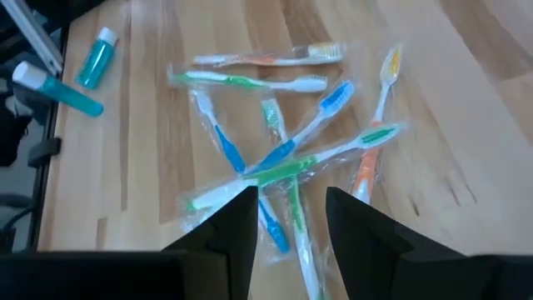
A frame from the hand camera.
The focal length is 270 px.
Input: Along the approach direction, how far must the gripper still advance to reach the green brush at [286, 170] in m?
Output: Depth-wise, along the approach, the green brush at [286, 170] lies in front of the fingers by 0.110 m.
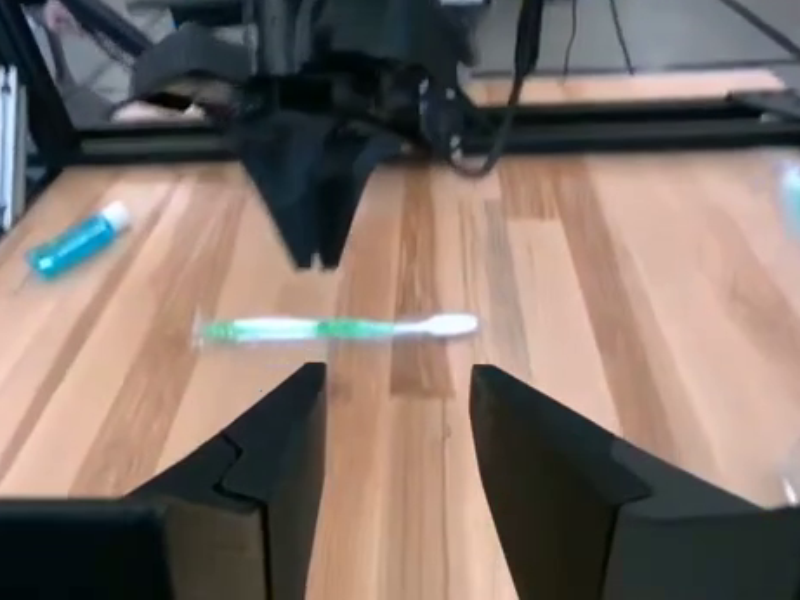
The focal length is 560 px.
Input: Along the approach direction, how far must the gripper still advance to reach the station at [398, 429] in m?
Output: Depth-wise, along the approach, the station at [398, 429] lies in front of the fingers by 0.184 m.
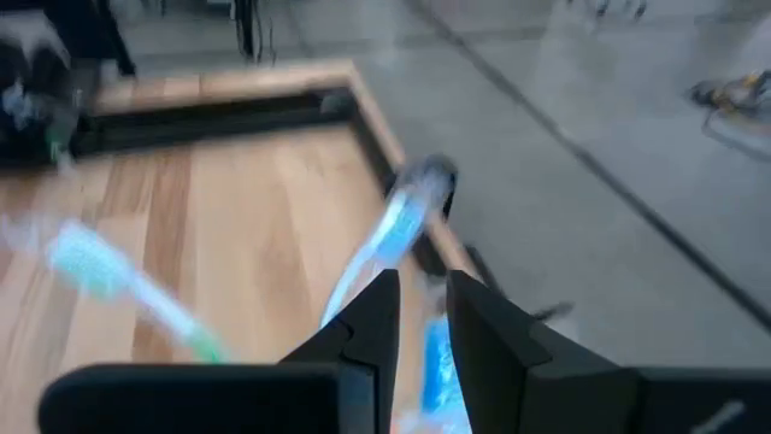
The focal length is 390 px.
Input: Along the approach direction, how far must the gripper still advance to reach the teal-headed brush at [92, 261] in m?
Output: Depth-wise, along the approach, the teal-headed brush at [92, 261] lies in front of the fingers by 0.044 m.
